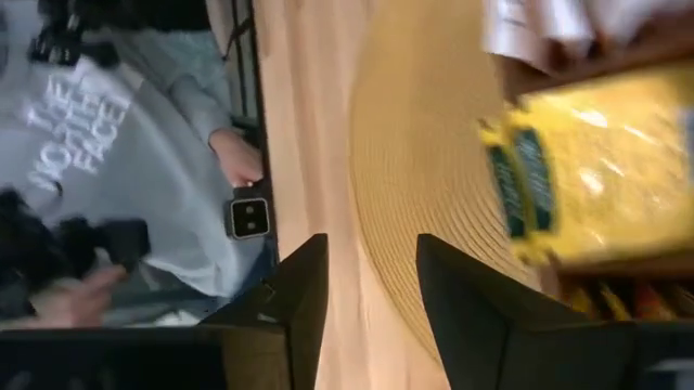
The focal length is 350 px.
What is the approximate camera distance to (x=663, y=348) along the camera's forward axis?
0.04 metres

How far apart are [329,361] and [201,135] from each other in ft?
1.78

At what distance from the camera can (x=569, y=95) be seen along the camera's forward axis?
0.449 ft

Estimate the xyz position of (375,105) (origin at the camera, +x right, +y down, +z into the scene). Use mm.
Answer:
(25, -70, 285)

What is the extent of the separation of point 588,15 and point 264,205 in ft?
1.16

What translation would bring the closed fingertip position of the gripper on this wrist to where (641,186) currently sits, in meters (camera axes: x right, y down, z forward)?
(0.093, -0.020, 0.013)

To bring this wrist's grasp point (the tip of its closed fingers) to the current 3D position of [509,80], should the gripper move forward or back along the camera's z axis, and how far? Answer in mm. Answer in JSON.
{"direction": "forward", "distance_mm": 46}

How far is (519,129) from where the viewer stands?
0.476 feet

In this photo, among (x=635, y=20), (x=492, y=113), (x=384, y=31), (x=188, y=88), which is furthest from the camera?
(x=188, y=88)

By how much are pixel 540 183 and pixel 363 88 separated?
18.7 cm

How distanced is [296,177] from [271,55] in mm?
145

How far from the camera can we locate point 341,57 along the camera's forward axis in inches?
12.35

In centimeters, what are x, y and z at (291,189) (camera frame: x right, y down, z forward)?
(-6.0, -0.4, 39.5)

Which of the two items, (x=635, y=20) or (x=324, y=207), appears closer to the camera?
(x=635, y=20)

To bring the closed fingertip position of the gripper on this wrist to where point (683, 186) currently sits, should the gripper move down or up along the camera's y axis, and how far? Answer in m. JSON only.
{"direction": "up", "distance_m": 0.020}

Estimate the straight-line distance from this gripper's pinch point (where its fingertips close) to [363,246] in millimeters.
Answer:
205

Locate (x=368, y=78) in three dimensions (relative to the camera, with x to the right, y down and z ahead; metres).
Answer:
(0.019, -0.094, 0.289)

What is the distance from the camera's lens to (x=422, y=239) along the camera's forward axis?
10.1cm

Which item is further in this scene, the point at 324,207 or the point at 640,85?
the point at 324,207

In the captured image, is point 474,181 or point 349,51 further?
point 349,51

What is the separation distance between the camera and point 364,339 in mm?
323

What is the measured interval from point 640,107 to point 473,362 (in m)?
0.11

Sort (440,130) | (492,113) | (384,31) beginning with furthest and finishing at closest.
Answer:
(384,31) > (440,130) > (492,113)

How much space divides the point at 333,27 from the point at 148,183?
0.55 m

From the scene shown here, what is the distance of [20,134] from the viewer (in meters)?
0.57

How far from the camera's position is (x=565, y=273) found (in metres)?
0.14

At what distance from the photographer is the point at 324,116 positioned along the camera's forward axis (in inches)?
13.33
